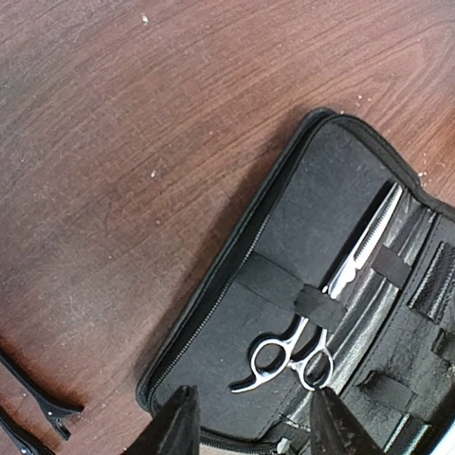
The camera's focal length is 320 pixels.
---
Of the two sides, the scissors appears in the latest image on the right.
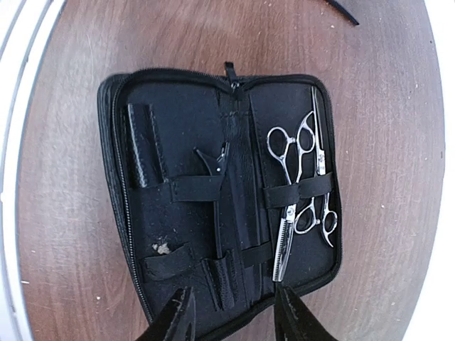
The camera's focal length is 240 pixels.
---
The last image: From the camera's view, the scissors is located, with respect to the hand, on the right.
